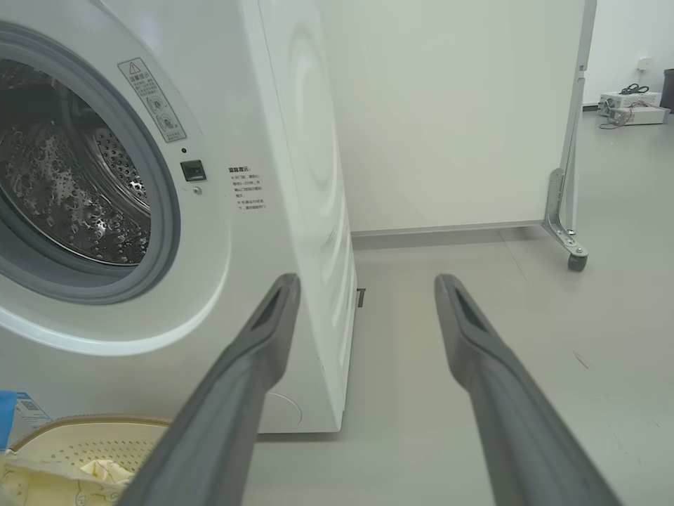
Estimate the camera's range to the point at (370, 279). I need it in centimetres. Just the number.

99.1

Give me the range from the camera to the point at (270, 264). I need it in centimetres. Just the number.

39.7

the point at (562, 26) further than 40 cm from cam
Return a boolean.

true

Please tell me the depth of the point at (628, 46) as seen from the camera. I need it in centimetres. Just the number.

237.9

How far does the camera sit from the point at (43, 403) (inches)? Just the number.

22.3

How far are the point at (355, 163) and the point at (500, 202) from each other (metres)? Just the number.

0.432

